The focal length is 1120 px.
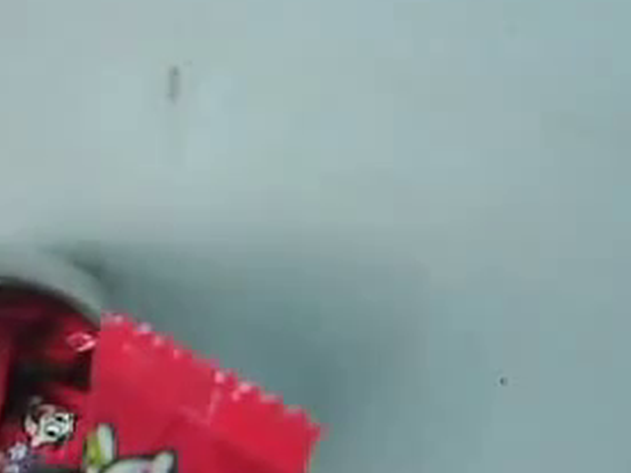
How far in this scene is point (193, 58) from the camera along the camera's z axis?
0.280 metres

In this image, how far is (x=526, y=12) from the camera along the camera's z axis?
0.303 metres

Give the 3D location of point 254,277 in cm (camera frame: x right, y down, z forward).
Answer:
(-1.5, 1.0, 28.6)

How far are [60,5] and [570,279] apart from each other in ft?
0.493

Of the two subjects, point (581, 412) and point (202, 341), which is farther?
point (581, 412)

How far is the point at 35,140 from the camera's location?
270 mm

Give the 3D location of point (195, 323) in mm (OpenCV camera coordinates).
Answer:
(-30, 22, 283)

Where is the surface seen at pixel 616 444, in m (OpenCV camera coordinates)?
(0.079, 0.056, 0.314)

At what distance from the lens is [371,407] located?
296 mm

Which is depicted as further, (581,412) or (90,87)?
(581,412)

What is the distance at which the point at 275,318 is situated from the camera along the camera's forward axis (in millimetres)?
288

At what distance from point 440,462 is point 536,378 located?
0.111 ft

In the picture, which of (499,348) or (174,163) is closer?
(174,163)

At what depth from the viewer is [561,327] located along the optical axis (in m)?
0.309

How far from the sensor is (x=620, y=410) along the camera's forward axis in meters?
0.314

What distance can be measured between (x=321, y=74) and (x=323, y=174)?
2.5 cm

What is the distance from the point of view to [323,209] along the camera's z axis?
29.0 centimetres

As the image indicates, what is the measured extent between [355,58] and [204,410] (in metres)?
0.192

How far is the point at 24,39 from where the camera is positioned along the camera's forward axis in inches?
10.57

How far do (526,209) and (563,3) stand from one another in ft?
0.177

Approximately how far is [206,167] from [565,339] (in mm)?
106
